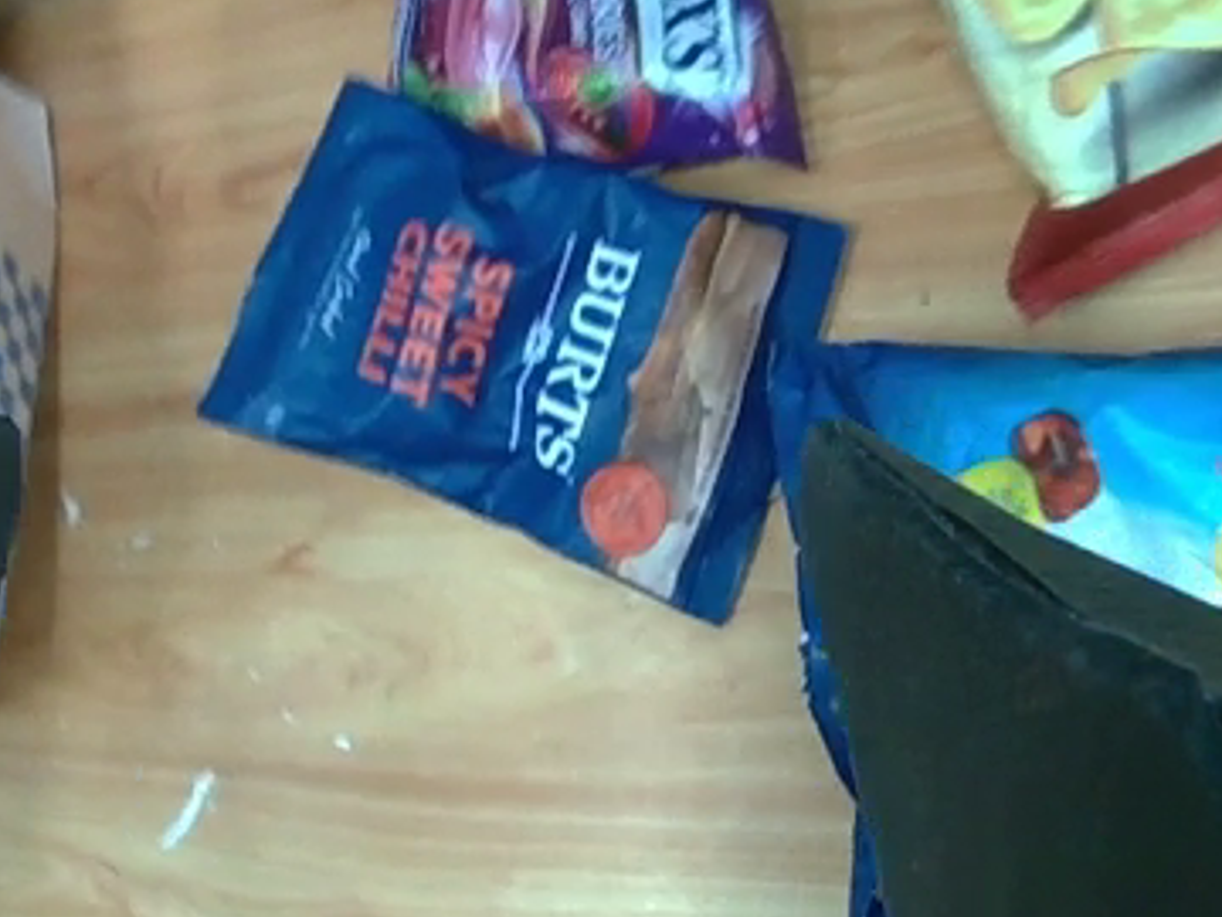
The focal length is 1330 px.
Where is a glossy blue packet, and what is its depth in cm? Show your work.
Position in the image: (517, 334)
Opposite edges: (466, 508), (603, 168)
Size in pixels = sqrt((603 - 466)^2 + (508 - 168)^2) = 367 px
Actual size: about 12.7 cm
Distance from the camera = focal length * actual size / size in pixels = 1330 * 12.7 / 367 = 46.0 cm
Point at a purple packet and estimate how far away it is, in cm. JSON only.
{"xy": [609, 35], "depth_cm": 45.7}
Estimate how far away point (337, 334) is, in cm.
46.6
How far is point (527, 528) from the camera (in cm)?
44.8
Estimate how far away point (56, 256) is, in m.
0.60
